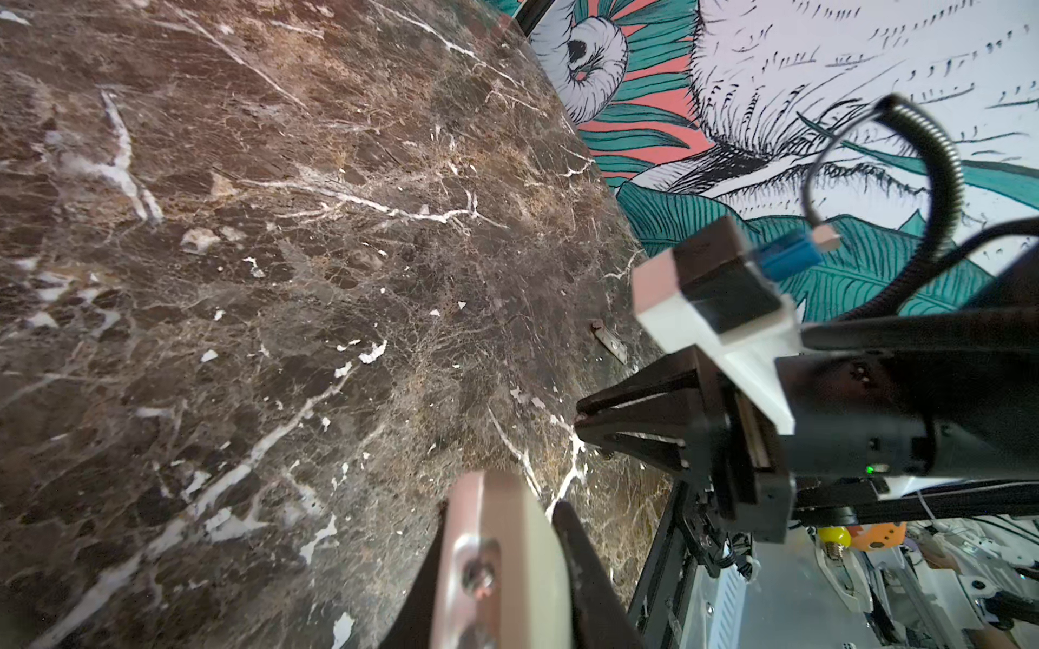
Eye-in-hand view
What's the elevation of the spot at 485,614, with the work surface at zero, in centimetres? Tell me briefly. The spot at 485,614 is 15.1 cm above the work surface.
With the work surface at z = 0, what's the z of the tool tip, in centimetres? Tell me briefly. The tool tip's height over the work surface is 12.4 cm.
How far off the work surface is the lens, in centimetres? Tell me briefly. The camera is 20.5 cm above the work surface.
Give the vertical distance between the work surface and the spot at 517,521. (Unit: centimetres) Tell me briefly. Relative to the work surface, the height of the spot at 517,521 is 15.3 cm.
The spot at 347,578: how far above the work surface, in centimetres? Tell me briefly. Measured up from the work surface, the spot at 347,578 is at 0.0 cm.
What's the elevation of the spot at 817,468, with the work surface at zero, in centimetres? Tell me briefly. Measured up from the work surface, the spot at 817,468 is at 16.3 cm.
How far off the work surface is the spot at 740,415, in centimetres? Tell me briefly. The spot at 740,415 is 14.7 cm above the work surface.
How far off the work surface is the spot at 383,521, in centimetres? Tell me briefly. Relative to the work surface, the height of the spot at 383,521 is 0.0 cm.
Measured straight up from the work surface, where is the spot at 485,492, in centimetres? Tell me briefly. Relative to the work surface, the height of the spot at 485,492 is 14.8 cm.
